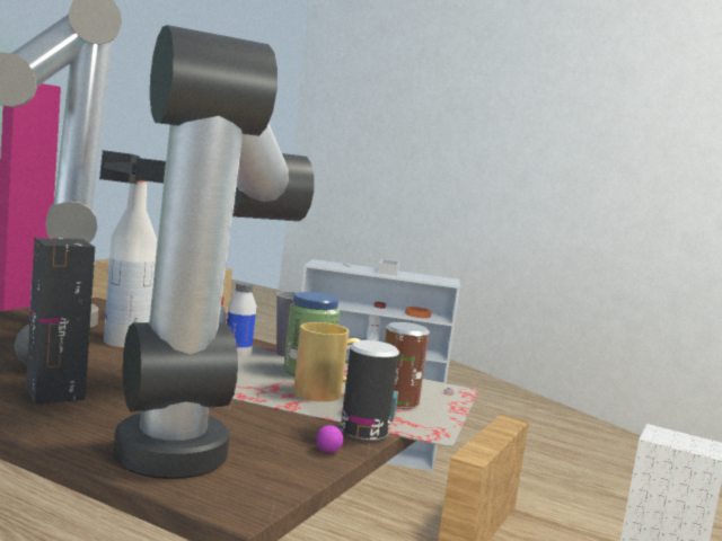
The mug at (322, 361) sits 1110 millimeters from the camera.
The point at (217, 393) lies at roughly 838 millimeters from the camera.
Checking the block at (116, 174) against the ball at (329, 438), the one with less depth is the ball.
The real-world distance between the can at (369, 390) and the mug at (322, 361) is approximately 155 millimeters.
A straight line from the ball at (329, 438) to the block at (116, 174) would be 564 millimeters long.
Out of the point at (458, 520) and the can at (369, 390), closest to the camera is the can at (369, 390).
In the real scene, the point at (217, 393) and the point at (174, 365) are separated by 62 millimeters, point to point.
